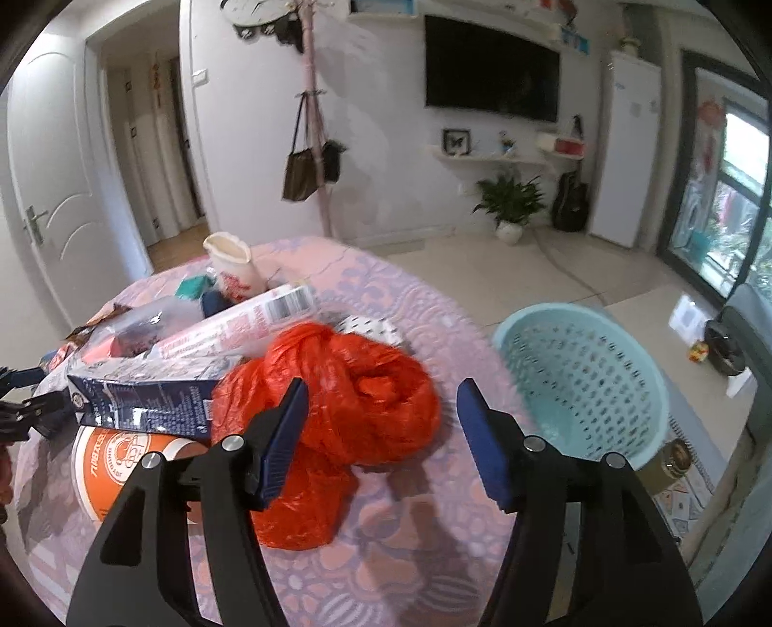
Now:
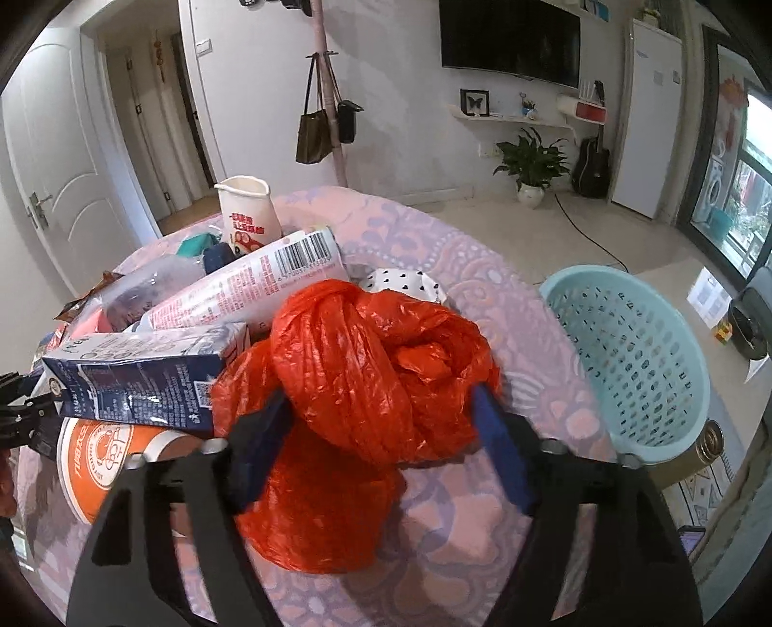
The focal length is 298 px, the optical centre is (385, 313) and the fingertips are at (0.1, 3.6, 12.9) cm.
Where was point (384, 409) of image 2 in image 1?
[348, 421]
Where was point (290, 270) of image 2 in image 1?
[279, 319]
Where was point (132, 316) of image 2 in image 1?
[138, 345]
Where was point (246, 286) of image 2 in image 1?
[243, 329]
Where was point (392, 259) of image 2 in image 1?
[362, 306]
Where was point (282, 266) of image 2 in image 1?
[271, 315]
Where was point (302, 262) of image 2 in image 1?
[288, 312]
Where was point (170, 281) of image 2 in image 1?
[172, 319]
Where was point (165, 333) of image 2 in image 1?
[176, 362]
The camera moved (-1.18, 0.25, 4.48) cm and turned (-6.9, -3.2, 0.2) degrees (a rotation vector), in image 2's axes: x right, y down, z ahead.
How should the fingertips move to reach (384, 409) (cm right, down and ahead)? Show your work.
Match in image 1: (348, 421)
Lens distortion: too large to triangulate
Depth ≈ 10.0 cm
Right of the camera = (x - centre x) × depth / focal length = (384 - 385) × 10.0 / 298 = 0.0 cm
Down from the camera = (y - centre y) × depth / focal length = (409 - 313) × 10.0 / 298 = 3.2 cm
Offset = (right, down, depth) - fingertips = (0.0, 3.2, 10.0) - (0.1, 3.6, 12.9) = (-0.1, -0.4, -2.9) cm
Between the fingers? maybe
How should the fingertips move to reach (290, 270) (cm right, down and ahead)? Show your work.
Match in image 1: (279, 319)
Lens distortion: small
With the camera's turn undone = (279, 319) rotated by (6.9, 3.2, -0.2) degrees = (297, 284)
Disparity in y = 284 - 270 = 14 px
Pixels from centre = 284 - 313 = -29 px
Depth = (focal length × move down - pixels from centre × move ahead) / disparity = (298 × 0.25 - (-29) × 4.48) / 14 = (74.5 - (-129.92)) / 14 = 204.42 / 14 = 14.6 cm
Right of the camera ≈ -4.8 cm
Down from the camera ≈ -2.2 cm
Offset = (right, down, depth) - fingertips = (-4.8, -2.2, 14.6) - (0.1, 3.6, 12.9) = (-4.9, -5.8, 1.7) cm
Between the fingers? no
